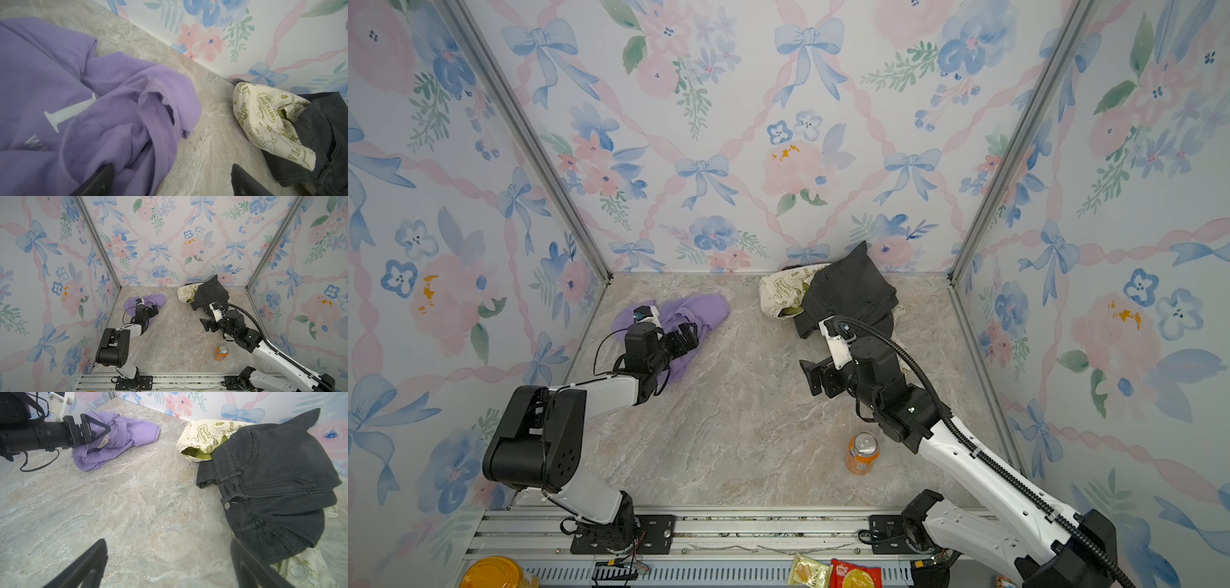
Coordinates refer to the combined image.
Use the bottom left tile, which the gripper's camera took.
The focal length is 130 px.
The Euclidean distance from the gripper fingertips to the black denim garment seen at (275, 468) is 30.3 centimeters.
